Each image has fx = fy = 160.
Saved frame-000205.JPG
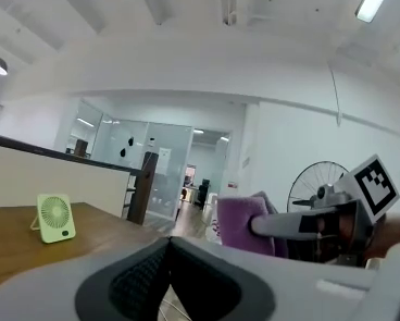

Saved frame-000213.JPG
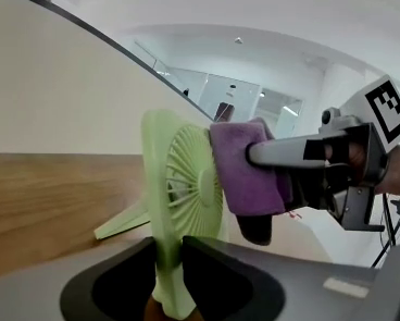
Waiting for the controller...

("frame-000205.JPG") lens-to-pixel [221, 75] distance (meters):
2.09
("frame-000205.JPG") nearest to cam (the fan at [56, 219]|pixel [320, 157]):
fan at [56, 219]
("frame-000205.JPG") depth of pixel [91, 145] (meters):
3.91
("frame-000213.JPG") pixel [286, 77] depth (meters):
3.15
